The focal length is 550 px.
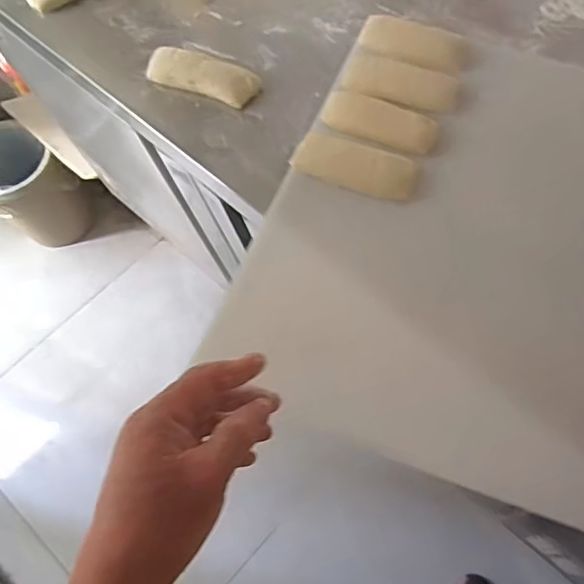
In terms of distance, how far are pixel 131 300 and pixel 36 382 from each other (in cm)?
34.1

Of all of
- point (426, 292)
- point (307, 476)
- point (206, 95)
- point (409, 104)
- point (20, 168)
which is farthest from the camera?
point (20, 168)

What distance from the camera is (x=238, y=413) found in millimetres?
340

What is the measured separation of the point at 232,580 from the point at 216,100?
1.018 meters

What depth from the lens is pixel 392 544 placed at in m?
1.222

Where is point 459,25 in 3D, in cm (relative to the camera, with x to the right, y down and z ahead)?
(21.1, -33.2, 67.3)

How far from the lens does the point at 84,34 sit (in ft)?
2.543

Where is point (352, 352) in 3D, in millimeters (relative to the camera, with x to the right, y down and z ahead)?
(64, 62, 560)

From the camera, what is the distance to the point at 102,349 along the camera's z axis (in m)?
1.754

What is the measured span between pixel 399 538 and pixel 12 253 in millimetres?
1381

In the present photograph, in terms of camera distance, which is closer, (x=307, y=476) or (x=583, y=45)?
(x=583, y=45)

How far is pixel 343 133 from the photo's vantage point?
59.4 cm

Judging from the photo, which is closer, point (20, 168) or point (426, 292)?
point (426, 292)

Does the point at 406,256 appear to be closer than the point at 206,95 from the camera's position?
Yes

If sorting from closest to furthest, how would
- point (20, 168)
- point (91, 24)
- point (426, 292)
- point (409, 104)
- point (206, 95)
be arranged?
point (426, 292)
point (409, 104)
point (206, 95)
point (91, 24)
point (20, 168)

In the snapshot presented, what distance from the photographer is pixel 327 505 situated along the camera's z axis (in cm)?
126.5

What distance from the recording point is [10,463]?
1.569 metres

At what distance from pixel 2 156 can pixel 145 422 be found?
1537 mm

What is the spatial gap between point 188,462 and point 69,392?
60.75 inches

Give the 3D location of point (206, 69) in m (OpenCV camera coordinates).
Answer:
(-0.092, -0.255, 0.669)

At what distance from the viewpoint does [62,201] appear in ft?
5.138

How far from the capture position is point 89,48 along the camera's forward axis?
0.761 metres

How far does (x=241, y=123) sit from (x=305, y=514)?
93.5 centimetres
